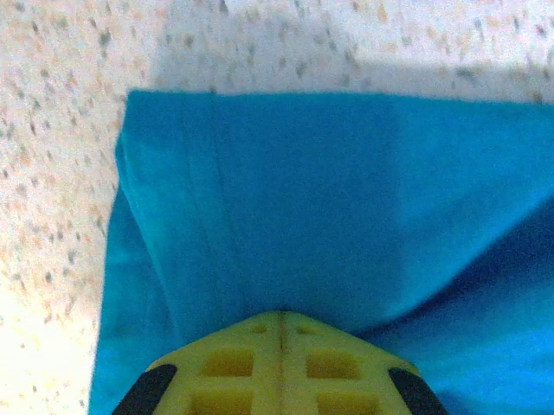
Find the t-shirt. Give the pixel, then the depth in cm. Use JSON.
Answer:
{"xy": [329, 199], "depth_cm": 8.8}

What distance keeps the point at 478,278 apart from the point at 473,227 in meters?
0.014

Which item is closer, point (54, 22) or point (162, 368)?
point (162, 368)

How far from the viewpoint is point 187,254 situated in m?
0.092

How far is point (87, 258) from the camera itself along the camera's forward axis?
9.9 cm

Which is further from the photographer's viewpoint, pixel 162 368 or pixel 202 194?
pixel 202 194

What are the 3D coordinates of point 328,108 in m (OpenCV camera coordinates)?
(0.013, -0.025, 0.084)

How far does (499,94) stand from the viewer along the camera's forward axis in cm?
8.3

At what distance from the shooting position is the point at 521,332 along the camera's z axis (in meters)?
0.082

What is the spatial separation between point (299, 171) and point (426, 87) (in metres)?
0.038

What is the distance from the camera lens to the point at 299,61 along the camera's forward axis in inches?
3.40

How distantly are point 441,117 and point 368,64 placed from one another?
0.022 m

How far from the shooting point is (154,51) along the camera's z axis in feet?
0.294

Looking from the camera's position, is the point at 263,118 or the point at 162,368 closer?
the point at 162,368

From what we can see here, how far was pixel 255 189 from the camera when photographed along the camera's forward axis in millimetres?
88

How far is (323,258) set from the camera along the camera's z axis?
9.0 centimetres

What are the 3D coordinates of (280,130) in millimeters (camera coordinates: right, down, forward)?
(1, -20, 86)

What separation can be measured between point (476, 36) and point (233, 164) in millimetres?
68
